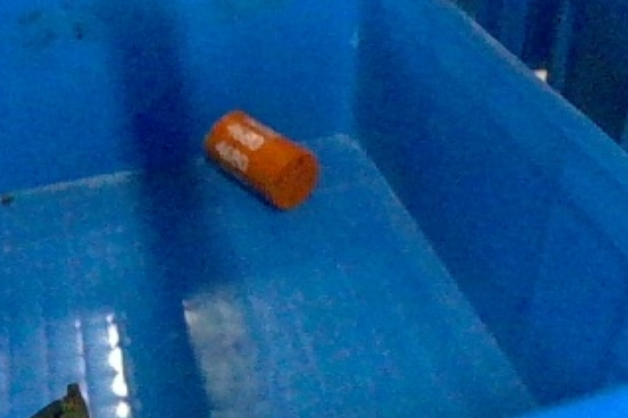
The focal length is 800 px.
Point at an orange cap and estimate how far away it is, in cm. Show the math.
Pixel: (270, 163)
Edges: (214, 126), (312, 192)
Apparent size = sqrt((312 - 214)**2 + (192 - 126)**2) = 118 px
Real size ~ 8.7 cm
Distance = focal length * real size / apparent size = 800 * 8.7 / 118 = 59.0 cm
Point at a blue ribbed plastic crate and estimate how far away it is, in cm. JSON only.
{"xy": [415, 415], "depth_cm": 42.7}
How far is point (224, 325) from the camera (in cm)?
48.5
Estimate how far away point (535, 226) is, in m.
0.39
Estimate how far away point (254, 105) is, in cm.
59.6
